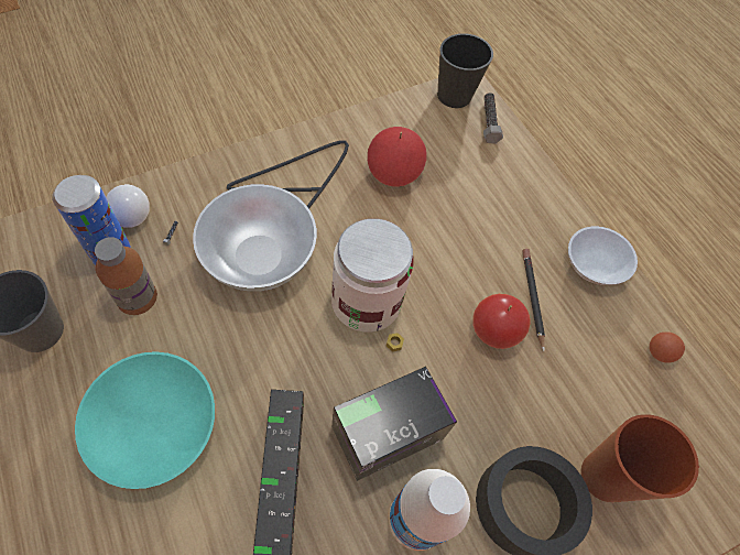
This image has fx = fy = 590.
**Can you see whether point (479, 78) or the bottle at pixel (428, 510) is farther from the camera?
(A) point (479, 78)
(B) the bottle at pixel (428, 510)**
(A) point (479, 78)

**Could you tell me how far apart the bottle at pixel (428, 510) and the bowl at pixel (601, 256) really are?
(A) 27.6 cm
(B) 46.1 cm**
(B) 46.1 cm

**What is the depth value of point (202, 394)?
(A) 26.7 cm
(B) 41.8 cm
(C) 17.1 cm
(D) 65.4 cm**
(D) 65.4 cm

**How far back from the lens is point (597, 494)?
(A) 64.9 cm
(B) 39.9 cm
(C) 24.5 cm**
(A) 64.9 cm

